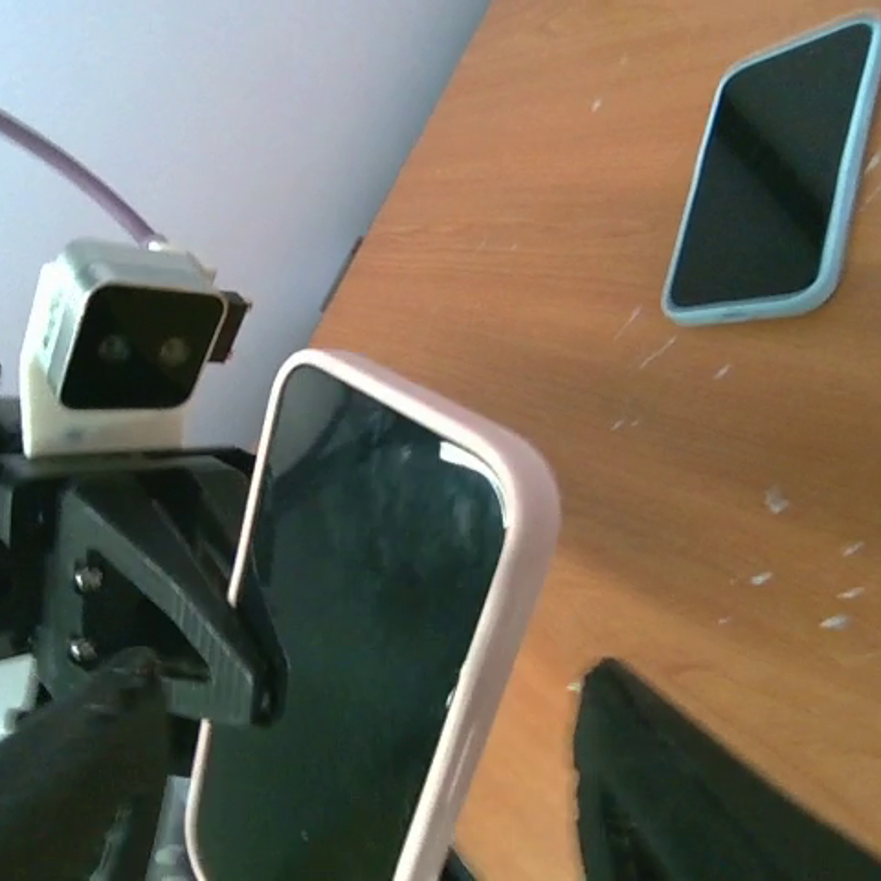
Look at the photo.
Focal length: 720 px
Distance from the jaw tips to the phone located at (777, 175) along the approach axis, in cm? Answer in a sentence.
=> The approach-axis offset between the TCP and the phone located at (777, 175) is 28.1 cm.
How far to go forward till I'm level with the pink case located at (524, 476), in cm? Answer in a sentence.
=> The along-axis distance from the fingertips to the pink case located at (524, 476) works out to 2.9 cm.
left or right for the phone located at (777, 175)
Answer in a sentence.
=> The phone located at (777, 175) is positioned to the gripper's right.
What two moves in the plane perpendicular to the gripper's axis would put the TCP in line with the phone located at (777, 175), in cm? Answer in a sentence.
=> Aligning the claw with the phone located at (777, 175) in the gripper's own frame takes 18.5 cm right and 2.8 cm up.
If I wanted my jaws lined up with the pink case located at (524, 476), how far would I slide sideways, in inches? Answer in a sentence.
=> The lateral move that lines the hand up with the pink case located at (524, 476) is 0.9 in right.
